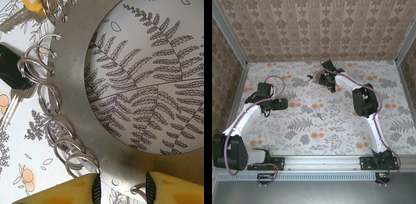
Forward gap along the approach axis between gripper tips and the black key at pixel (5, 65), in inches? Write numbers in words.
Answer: three inches
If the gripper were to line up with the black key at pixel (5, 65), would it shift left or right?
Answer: left
